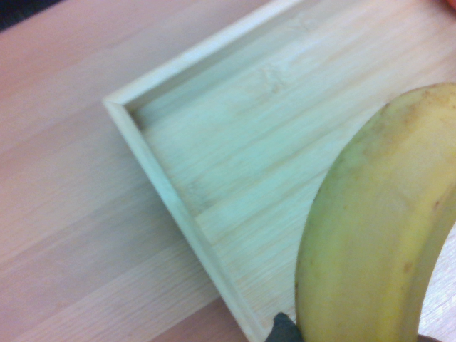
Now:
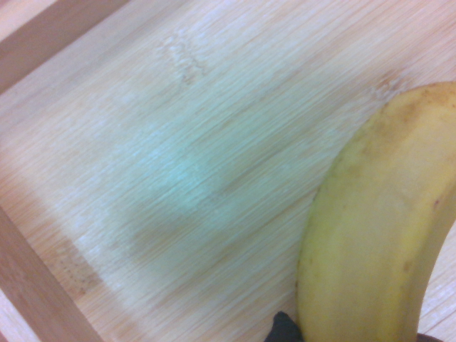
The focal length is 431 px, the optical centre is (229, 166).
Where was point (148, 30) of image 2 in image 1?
[253, 60]
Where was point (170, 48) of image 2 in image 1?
[266, 72]
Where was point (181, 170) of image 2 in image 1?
[266, 143]
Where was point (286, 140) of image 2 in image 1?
[329, 130]
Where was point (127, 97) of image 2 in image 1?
[238, 98]
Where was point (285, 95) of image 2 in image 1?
[331, 103]
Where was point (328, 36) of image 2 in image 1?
[358, 71]
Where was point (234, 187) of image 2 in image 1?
[297, 156]
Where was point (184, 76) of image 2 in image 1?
[272, 88]
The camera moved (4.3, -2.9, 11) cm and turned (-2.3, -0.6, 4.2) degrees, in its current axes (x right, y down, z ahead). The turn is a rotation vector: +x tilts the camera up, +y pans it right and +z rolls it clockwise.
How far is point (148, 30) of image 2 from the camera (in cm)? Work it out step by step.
Match in image 1: (253, 60)
Lens distortion: small
With the camera's turn undone = (253, 60) rotated by (2.3, 0.6, -4.2) degrees = (249, 40)
Disparity in x = 249 - 148 = 101 px
Pixels from centre = 249 - 229 = 20 px
Depth = (focal length · move right - pixels from centre · move ahead) / disparity = (431 · 4.3 - 20 · 11) / 101 = (1853.3 - 220) / 101 = 1633.3 / 101 = 16.2 cm
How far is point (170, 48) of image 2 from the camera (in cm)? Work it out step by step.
Match in image 1: (266, 72)
Lens distortion: small
With the camera's turn undone = (266, 72) rotated by (2.3, 0.6, -4.2) degrees = (263, 51)
Disparity in x = 263 - 170 = 93 px
Pixels from centre = 263 - 229 = 34 px
Depth = (focal length · move right - pixels from centre · move ahead) / disparity = (431 · 4.3 - 34 · 11) / 93 = (1853.3 - 374) / 93 = 1479.3 / 93 = 15.9 cm
